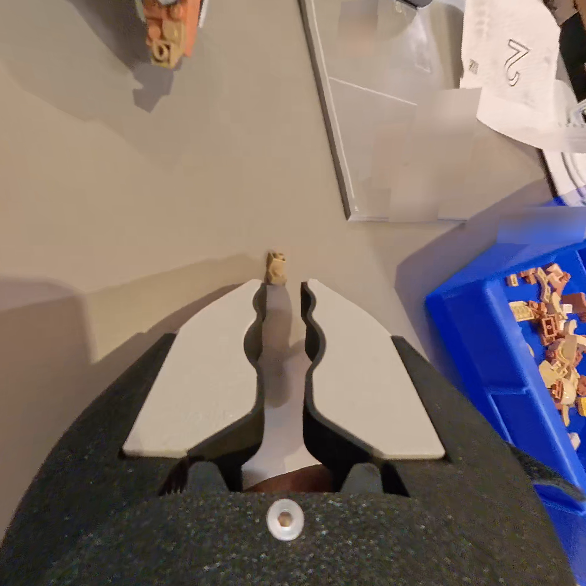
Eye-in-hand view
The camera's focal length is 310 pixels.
Given the spot at pixel (494, 433) and the spot at pixel (179, 42), return the one farther from the camera. Answer in JSON. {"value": "spot at pixel (179, 42)"}
I need to know: is the spot at pixel (421, 443) over 30 millimeters from the camera? Answer in JSON. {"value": true}
How far does the camera sit from the spot at pixel (558, 84)? (in millimeters) Answer in JSON. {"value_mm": 425}
Is the spot at pixel (354, 211) or is the spot at pixel (133, 387) the farther one from the camera? Answer in JSON. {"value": "spot at pixel (354, 211)"}
Where along the depth axis is the spot at pixel (280, 143), counting from the camera? (in millimeters) Answer in JSON. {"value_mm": 181}
Using depth, how far is the spot at pixel (558, 84) from the spot at pixel (280, 143)? (in millimeters) Answer in JSON. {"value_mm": 465}
